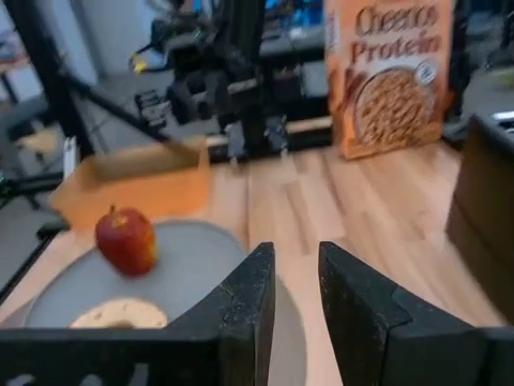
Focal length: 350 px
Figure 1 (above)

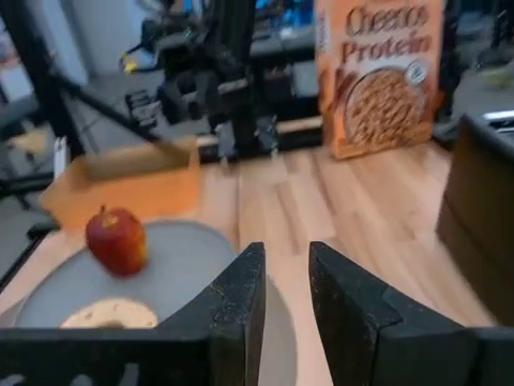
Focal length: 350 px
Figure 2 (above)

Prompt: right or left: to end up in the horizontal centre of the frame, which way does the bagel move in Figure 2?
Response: right

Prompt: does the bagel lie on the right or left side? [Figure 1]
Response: left

